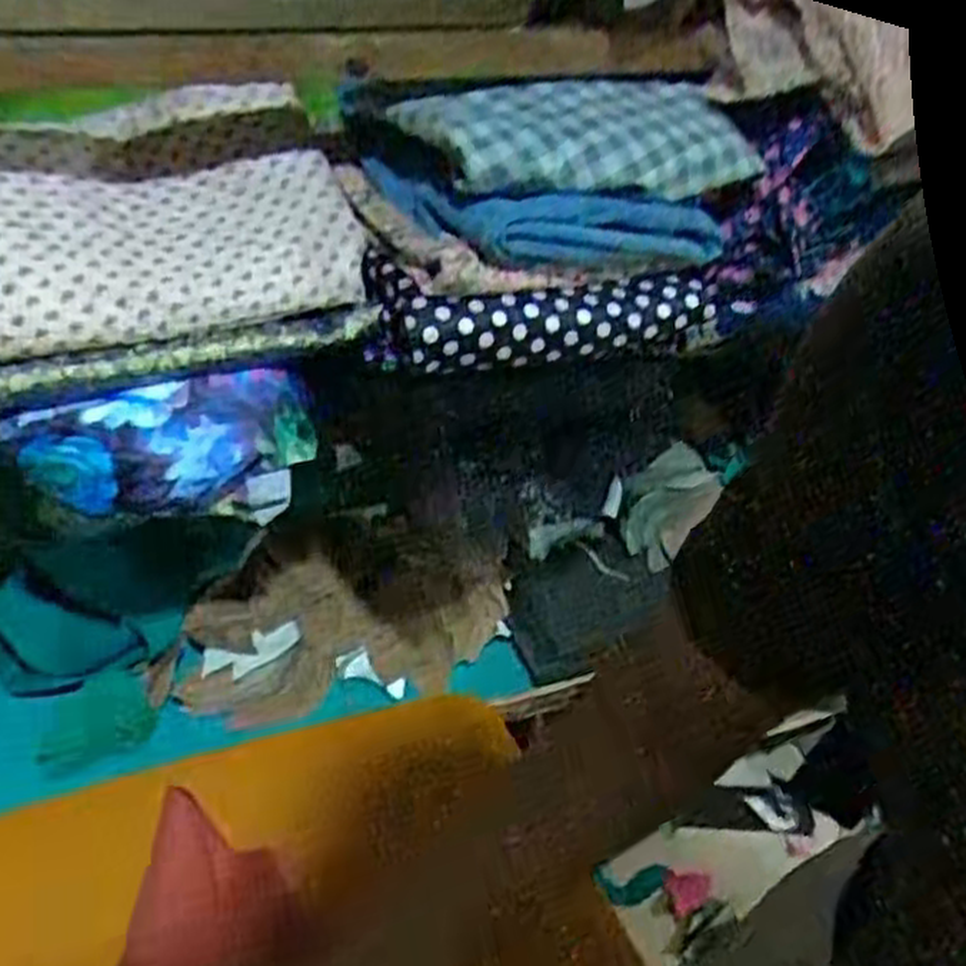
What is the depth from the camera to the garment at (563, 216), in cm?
66.7
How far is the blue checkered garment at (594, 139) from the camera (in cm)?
63.0
